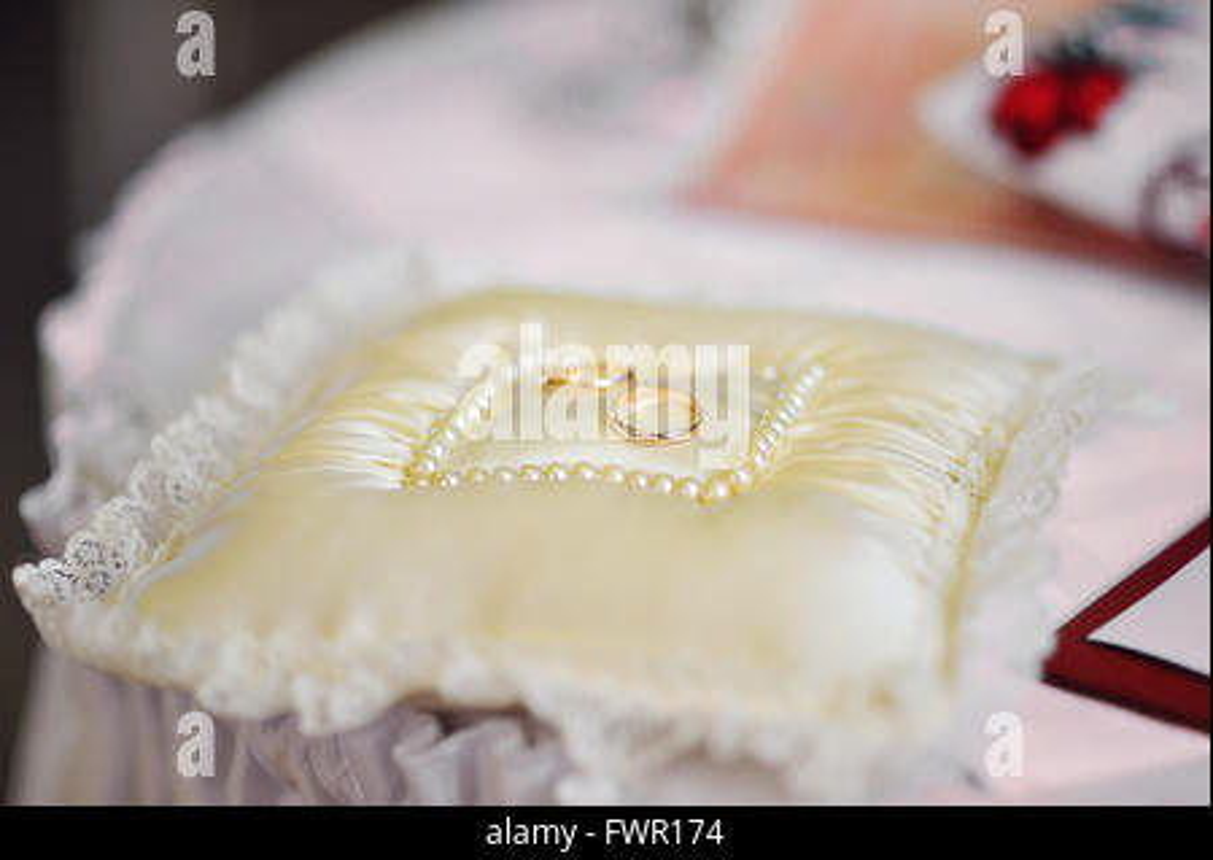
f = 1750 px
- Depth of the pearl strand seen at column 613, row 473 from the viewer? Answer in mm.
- 358 mm.
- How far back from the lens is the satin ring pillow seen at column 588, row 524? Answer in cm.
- It's roughly 34.1 cm from the lens.
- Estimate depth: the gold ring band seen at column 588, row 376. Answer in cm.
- 39.6 cm, roughly.
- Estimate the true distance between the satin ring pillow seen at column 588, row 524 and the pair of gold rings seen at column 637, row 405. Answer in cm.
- About 4.5 cm apart.
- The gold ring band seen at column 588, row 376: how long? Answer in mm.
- Roughly 20 mm.
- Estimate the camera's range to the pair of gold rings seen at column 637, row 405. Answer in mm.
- Approximately 378 mm.
